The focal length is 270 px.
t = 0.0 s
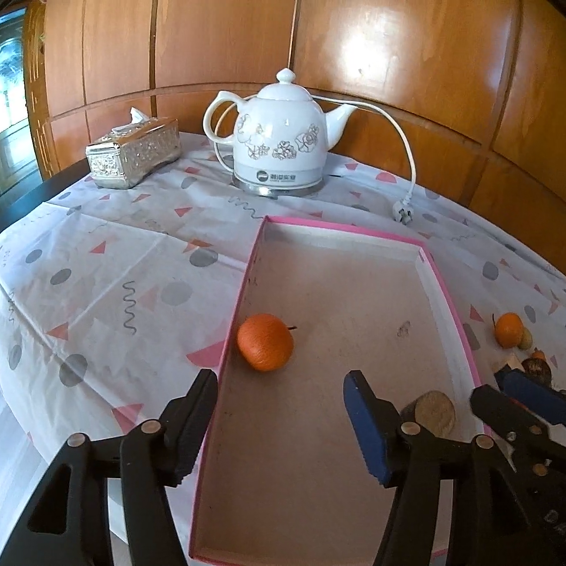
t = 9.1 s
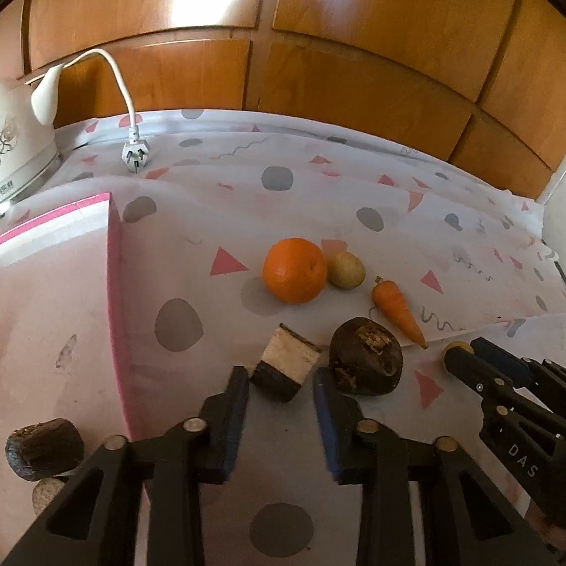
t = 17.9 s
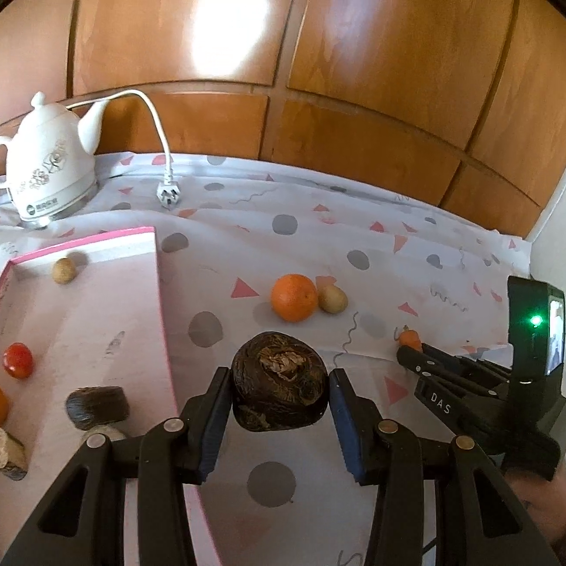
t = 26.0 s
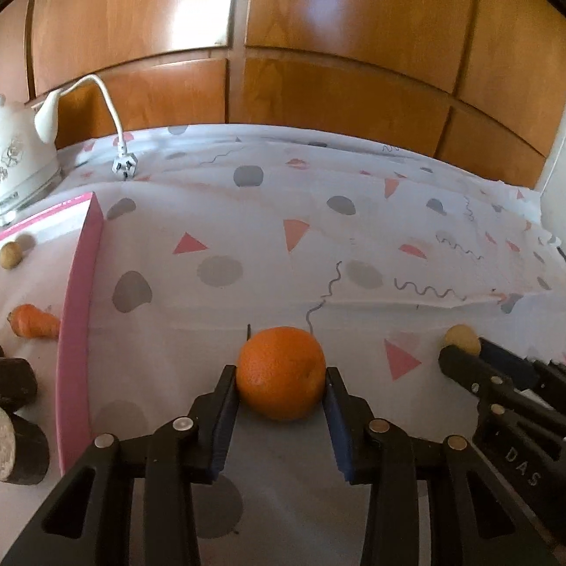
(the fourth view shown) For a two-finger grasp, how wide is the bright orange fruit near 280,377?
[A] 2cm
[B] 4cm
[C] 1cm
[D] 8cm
B
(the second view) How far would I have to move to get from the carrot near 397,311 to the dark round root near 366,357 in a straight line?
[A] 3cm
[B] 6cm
B
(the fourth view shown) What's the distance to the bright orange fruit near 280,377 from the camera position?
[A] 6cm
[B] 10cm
B
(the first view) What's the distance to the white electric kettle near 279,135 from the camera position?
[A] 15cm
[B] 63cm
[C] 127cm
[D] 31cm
D
